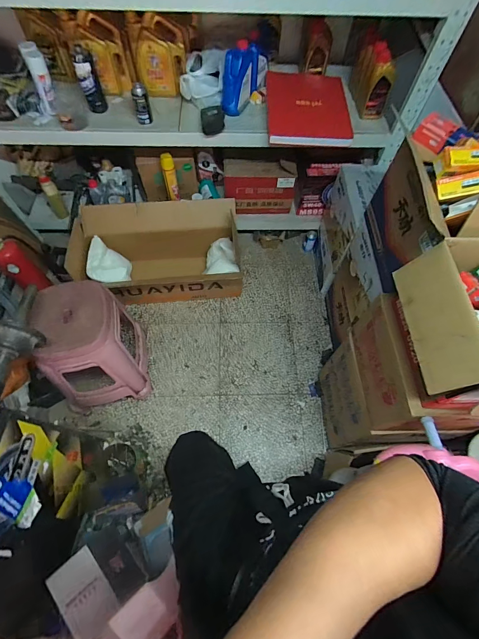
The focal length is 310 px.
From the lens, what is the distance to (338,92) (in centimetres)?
137.1

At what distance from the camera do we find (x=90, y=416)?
57.04 inches

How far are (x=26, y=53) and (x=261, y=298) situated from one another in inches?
55.60

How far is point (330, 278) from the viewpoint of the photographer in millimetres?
1648

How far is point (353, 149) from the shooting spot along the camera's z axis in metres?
1.488

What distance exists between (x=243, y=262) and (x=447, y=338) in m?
1.318

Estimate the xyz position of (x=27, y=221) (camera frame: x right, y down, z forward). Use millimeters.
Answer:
(-1181, -545, 1746)

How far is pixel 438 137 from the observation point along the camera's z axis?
0.842m

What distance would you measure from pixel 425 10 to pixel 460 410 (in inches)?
50.89

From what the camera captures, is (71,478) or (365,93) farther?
(365,93)

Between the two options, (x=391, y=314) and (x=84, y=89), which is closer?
(x=391, y=314)

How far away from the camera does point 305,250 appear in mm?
1867

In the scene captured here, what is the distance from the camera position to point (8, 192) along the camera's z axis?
5.404ft

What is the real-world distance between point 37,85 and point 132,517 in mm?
1746

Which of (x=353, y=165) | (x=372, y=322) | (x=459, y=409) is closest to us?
(x=459, y=409)

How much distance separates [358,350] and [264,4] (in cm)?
135.3

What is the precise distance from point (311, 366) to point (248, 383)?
13.34 inches

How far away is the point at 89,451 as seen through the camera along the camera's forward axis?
1254mm

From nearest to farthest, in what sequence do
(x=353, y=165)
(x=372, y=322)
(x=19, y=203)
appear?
1. (x=372, y=322)
2. (x=353, y=165)
3. (x=19, y=203)

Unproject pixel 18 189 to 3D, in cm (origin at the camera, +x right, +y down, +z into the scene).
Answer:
(-118.4, -69.3, 167.5)

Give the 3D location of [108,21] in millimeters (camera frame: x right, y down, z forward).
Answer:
(-503, -1141, 1199)

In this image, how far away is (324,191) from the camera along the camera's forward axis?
1.644m
